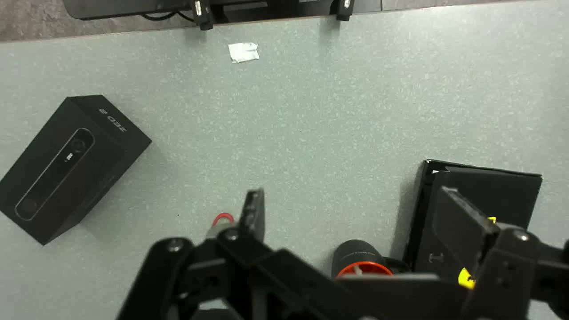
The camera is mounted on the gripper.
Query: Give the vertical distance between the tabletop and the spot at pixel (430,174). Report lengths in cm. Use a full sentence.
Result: The spot at pixel (430,174) is 3.8cm above the tabletop.
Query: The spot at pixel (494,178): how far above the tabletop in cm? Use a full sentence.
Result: Measured up from the tabletop, the spot at pixel (494,178) is at 4.8cm.
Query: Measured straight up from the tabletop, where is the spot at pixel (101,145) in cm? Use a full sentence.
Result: The spot at pixel (101,145) is 9.7cm above the tabletop.
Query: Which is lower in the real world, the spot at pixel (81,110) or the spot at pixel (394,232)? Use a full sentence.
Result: Of the spot at pixel (81,110) and the spot at pixel (394,232), the spot at pixel (394,232) is lower.
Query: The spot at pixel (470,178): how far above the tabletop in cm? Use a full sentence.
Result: Relative to the tabletop, the height of the spot at pixel (470,178) is 5.3cm.
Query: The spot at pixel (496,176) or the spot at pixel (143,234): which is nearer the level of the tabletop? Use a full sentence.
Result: The one that's lower is the spot at pixel (143,234).
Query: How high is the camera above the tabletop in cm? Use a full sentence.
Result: The lens's height over the tabletop is 48.1cm.
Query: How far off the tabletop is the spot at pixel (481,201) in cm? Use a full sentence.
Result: The spot at pixel (481,201) is 5.1cm above the tabletop.
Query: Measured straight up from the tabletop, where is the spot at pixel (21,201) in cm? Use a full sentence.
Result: Relative to the tabletop, the height of the spot at pixel (21,201) is 10.3cm.
